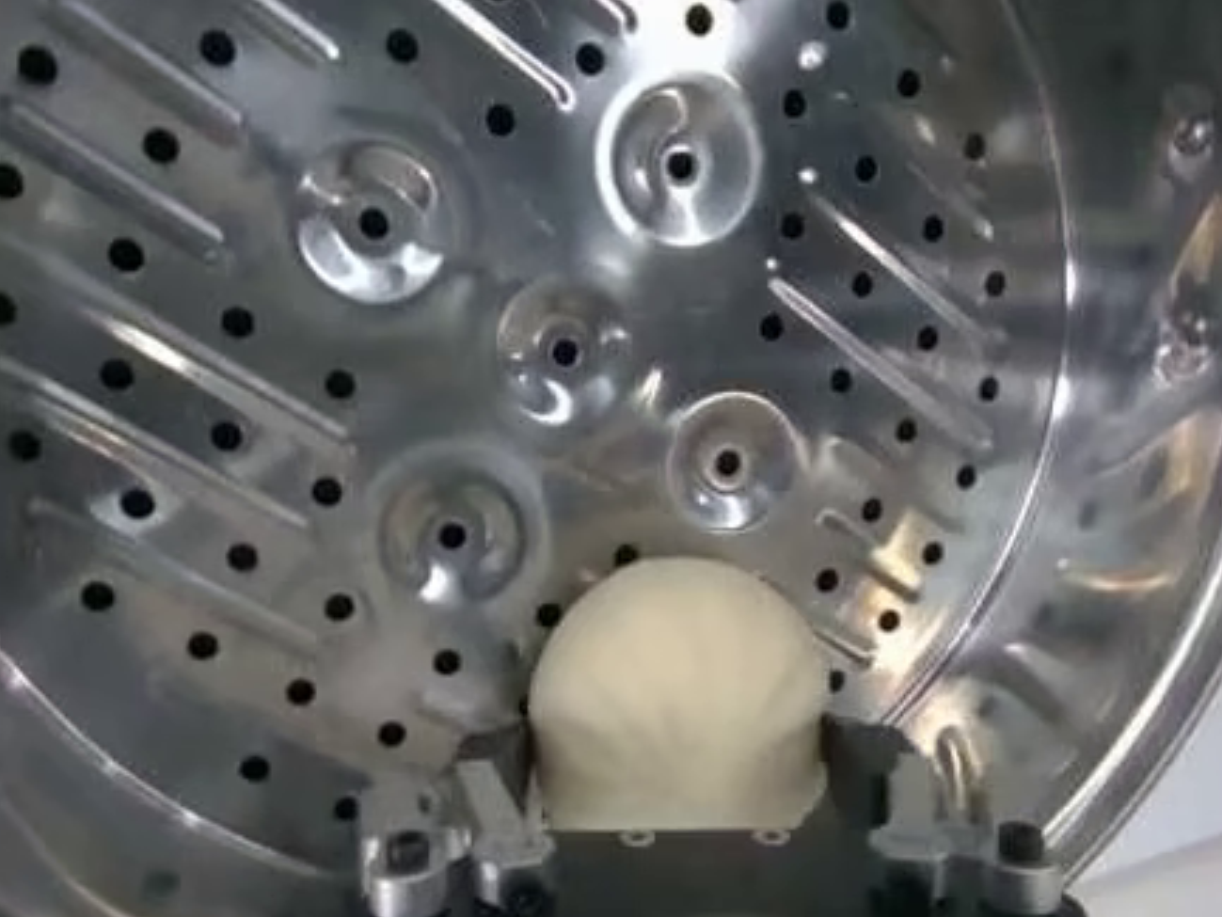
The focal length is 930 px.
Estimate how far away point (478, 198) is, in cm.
20.4
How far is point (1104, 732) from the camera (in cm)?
22.5
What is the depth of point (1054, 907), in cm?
14.8
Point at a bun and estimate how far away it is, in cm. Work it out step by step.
Pixel: (675, 687)
Edge pixels: (529, 692), (828, 699)
Size in the image = √((828 - 529)² + (699 - 692)²) = 299 px
True size ≈ 7.5 cm
Depth = focal length · true size / size in the image = 930 · 7.5 / 299 = 23.3 cm
